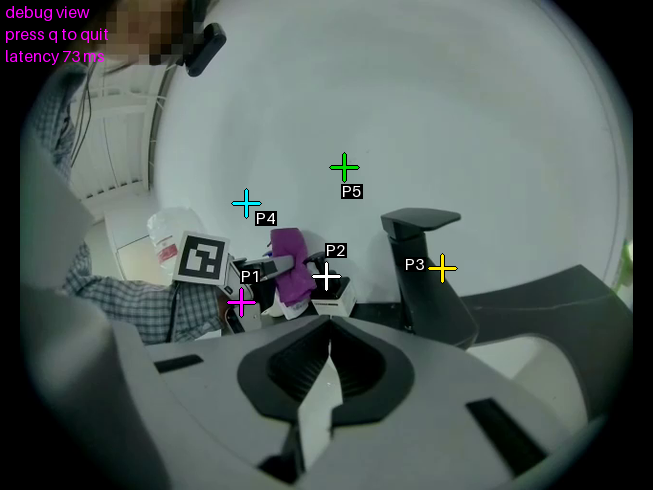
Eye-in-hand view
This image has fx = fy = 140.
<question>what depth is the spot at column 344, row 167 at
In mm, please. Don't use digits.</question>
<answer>two hundred twenty-four millimetres</answer>
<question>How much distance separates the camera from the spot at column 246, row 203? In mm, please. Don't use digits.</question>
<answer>three hundred sixty-two millimetres</answer>
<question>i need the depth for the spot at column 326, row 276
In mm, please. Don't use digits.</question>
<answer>two hundred eighty-six millimetres</answer>
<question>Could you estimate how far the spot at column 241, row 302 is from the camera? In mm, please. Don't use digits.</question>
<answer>one hundred sixty-three millimetres</answer>
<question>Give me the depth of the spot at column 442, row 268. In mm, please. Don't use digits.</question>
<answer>two hundred ten millimetres</answer>
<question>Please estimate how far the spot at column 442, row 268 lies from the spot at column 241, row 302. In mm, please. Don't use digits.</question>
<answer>three hundred fifteen millimetres</answer>
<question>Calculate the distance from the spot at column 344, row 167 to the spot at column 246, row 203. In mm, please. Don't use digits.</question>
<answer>two hundred eighty-nine millimetres</answer>
